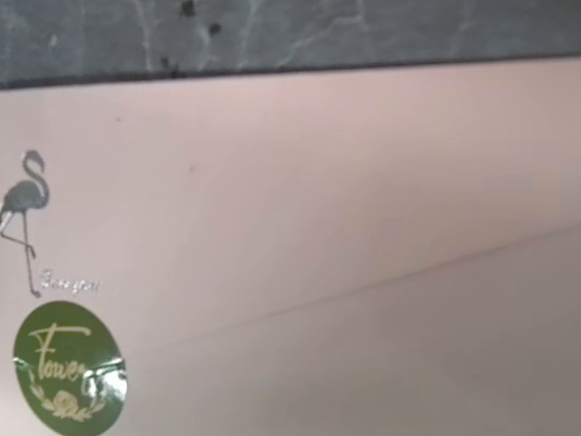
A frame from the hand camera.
- Let me know the depth of point (572, 31). Report lengths in cm. Round it. Leave out the unit.
= 9
- What's the range from the camera to point (180, 204), in cm? Round it. Leave out the unit.
= 11
- What is the true 3D distance from point (180, 204) to point (523, 242), in cm? Round it. Leave out the unit.
= 6
- Find the distance between point (286, 33) and the camera. Report lengths in cm. Round it. Leave out the unit.
= 10
- I want to know how far point (523, 242) is from the camera. Report lengths in cm. Round it. Leave out the unit.
= 9
- Are the camera and point (36, 145) separated by more than 5 cm?
= yes
